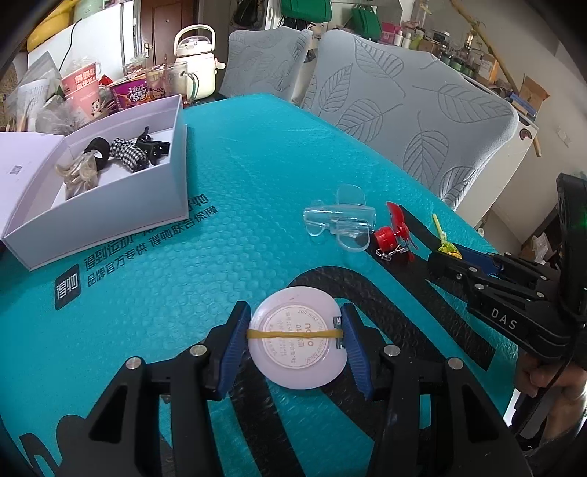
Input: If I'm looking through this camera, how far away is the spot at pixel (127, 177)? In mm, please.
Output: 124 mm
Input: How far back from the lens is the spot at pixel (244, 59)? In mm, please.
Output: 594 mm
Input: depth from camera for the spot at pixel (376, 100)
In mm, please.
Output: 349 mm
